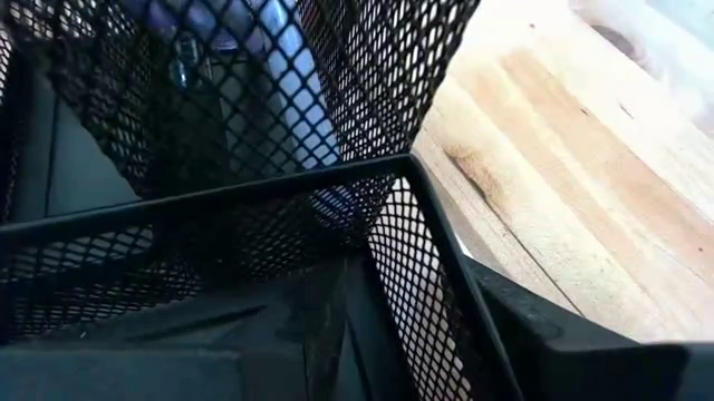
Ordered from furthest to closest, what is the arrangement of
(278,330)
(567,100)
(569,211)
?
(567,100), (569,211), (278,330)

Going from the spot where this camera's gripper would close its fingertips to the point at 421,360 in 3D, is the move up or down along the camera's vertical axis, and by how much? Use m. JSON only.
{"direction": "down", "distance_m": 0.026}

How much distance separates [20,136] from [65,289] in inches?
3.12

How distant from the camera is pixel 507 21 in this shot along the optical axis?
0.179 m

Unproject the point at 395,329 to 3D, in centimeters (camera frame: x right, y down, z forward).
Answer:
(1.1, 3.8, 10.9)

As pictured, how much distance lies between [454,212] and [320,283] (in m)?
0.065

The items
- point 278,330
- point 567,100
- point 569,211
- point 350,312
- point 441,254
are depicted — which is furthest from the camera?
point 567,100

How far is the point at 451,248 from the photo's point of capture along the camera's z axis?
0.265 feet

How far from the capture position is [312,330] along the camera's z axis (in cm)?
6.1

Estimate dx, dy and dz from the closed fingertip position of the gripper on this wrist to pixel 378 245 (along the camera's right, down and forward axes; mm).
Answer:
(-5, -5, 6)

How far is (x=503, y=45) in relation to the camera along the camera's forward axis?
17.1 cm

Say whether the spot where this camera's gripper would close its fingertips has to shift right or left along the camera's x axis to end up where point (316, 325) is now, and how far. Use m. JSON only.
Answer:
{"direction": "left", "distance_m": 0.018}

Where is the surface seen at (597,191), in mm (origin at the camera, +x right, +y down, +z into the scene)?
(91, -5, 137)

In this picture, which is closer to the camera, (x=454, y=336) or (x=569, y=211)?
(x=454, y=336)

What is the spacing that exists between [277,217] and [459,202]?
7.0 centimetres

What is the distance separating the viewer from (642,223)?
0.132 m

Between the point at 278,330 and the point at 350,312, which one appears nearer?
the point at 278,330

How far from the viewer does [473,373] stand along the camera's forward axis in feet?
0.274

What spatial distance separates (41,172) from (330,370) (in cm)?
12.3

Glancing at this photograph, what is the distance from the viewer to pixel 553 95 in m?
0.158

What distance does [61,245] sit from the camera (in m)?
0.075

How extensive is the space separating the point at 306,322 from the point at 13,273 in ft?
0.213

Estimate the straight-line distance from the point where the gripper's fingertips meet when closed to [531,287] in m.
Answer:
0.048

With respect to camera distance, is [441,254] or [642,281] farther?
[642,281]

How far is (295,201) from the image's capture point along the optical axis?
8.5 centimetres

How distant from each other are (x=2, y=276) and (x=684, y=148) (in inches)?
8.91

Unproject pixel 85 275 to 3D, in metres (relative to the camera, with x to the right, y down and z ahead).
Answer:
(-0.065, 0.017, 0.085)
